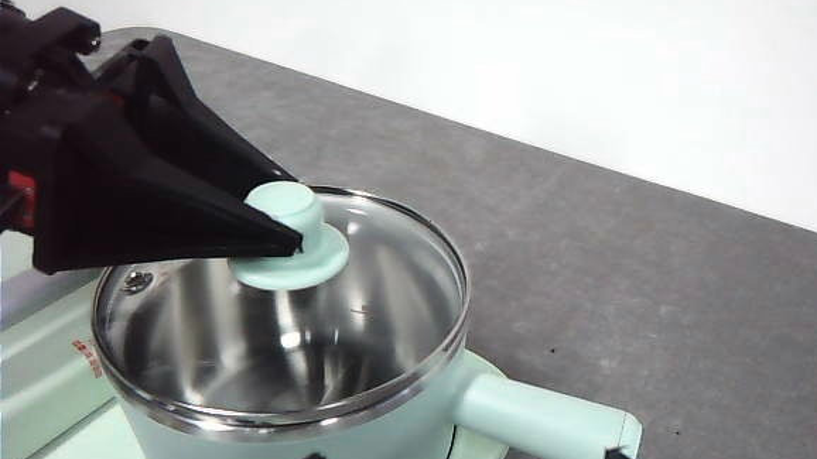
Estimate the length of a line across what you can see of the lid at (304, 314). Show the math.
Real size ≈ 14.9 cm
Opposite edges: (120, 388), (456, 253)
Size in pixels = sqrt((456 - 120)^2 + (388 - 253)^2) = 362 px
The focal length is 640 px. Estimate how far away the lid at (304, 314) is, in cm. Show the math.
Depth = focal length * real size / size in pixels = 640 * 14.9 / 362 = 26.3 cm
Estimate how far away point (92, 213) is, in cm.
20.9
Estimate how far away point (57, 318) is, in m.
0.311
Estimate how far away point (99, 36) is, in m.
0.232
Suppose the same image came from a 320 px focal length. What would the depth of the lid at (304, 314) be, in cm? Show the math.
Depth = focal length * real size / size in pixels = 320 * 14.9 / 362 = 13.2 cm
